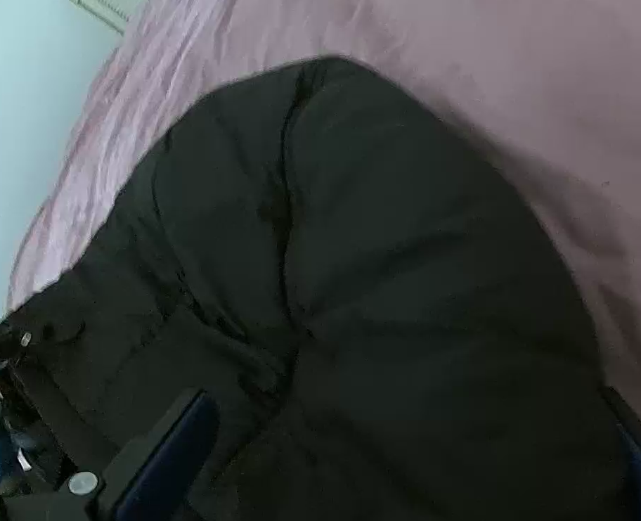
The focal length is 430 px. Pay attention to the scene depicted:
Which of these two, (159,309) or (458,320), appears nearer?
(458,320)

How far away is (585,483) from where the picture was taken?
0.219ft

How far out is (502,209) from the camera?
108mm

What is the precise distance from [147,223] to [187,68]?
0.991 feet

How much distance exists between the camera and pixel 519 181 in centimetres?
14.4

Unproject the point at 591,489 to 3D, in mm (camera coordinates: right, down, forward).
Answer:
(53, 48, 66)

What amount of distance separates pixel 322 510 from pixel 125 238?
8.09 inches

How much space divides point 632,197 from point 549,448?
9.0 centimetres

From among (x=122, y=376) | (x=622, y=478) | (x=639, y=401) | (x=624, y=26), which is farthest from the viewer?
(x=122, y=376)

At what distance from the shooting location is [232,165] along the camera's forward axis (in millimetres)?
187

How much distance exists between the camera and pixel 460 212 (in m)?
0.11

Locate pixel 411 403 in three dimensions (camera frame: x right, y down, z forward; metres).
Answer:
(0.020, 0.033, 0.093)

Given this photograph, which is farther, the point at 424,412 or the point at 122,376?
the point at 122,376

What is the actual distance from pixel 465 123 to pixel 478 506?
14.9cm

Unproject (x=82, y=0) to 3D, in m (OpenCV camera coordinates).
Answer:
(-0.851, -0.849, 1.099)

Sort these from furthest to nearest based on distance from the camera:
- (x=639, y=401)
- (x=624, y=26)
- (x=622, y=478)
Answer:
(x=624, y=26)
(x=639, y=401)
(x=622, y=478)

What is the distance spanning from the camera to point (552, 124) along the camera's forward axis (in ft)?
0.46

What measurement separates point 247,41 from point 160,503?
15.02 inches

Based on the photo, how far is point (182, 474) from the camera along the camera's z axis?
3.54 inches

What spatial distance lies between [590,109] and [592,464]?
0.411 feet

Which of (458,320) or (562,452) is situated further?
(458,320)

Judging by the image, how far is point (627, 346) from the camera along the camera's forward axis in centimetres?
10.1

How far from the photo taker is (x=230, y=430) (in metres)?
0.15
